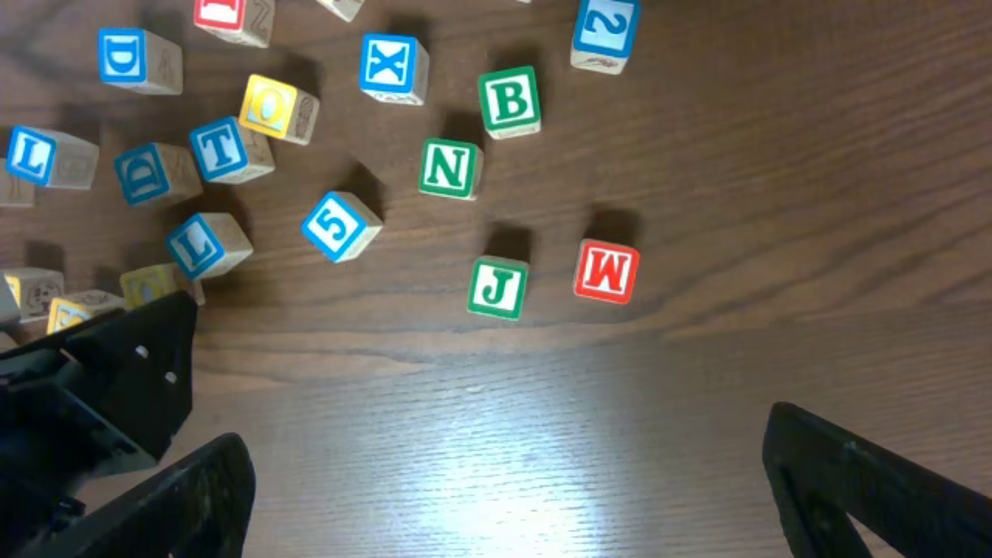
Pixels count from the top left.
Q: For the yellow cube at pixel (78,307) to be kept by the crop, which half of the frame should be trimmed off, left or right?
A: right
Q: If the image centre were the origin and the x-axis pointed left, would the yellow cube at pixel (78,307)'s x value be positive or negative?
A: positive
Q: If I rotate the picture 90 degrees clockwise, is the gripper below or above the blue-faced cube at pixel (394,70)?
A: below
